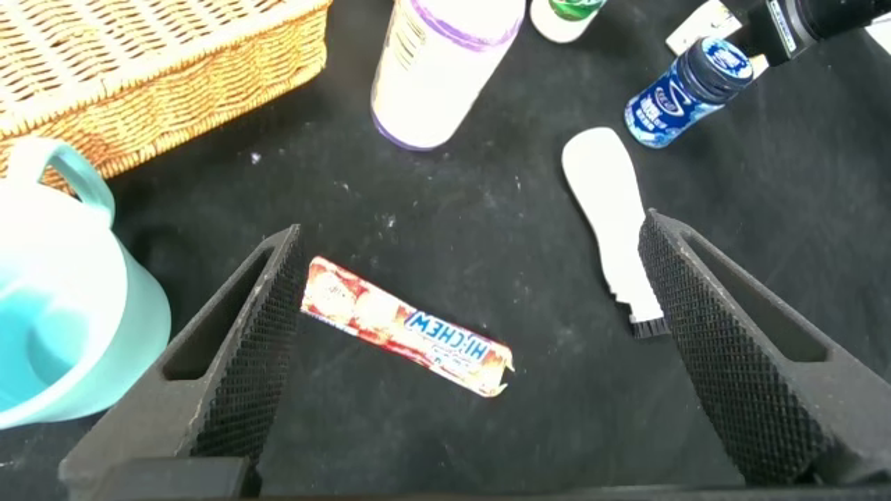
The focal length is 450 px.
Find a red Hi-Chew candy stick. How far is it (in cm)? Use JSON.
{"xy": [344, 301], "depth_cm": 24.4}
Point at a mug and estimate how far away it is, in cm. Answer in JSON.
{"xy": [85, 306], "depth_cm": 22.0}
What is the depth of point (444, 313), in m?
0.28
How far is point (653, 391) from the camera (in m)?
0.30
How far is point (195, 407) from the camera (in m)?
0.07
